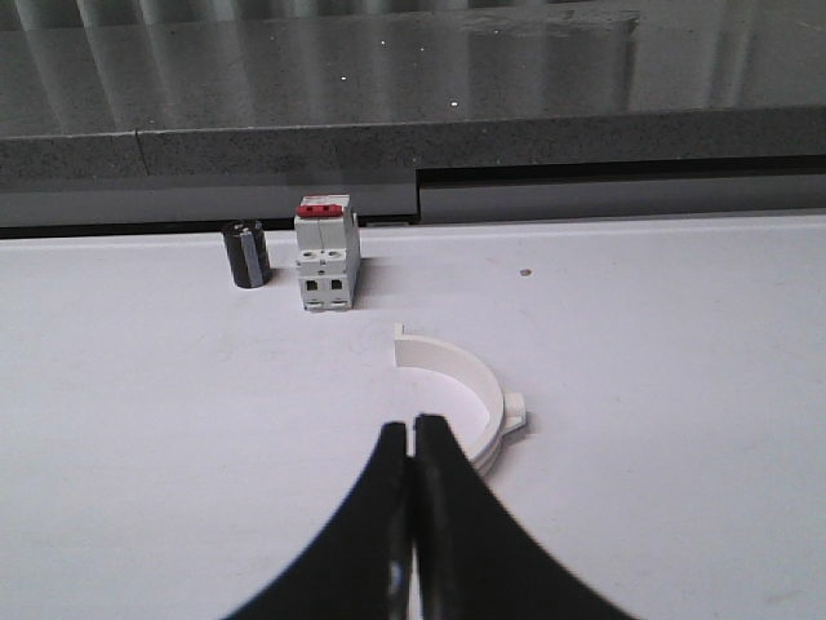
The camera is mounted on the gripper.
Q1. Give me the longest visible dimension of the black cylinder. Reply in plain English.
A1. It's about 5.0 cm long.

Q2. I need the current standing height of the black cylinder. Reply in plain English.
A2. It's 4.6 cm tall.

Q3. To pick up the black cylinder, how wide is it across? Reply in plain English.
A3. roughly 2.7 cm

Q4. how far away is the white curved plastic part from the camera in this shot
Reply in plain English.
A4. The camera is 33.9 cm from the white curved plastic part.

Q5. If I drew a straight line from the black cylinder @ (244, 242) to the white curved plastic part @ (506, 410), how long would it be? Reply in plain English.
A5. Somewhere around 24.3 cm.

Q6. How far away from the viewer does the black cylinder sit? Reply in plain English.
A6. The camera is 47.5 cm from the black cylinder.

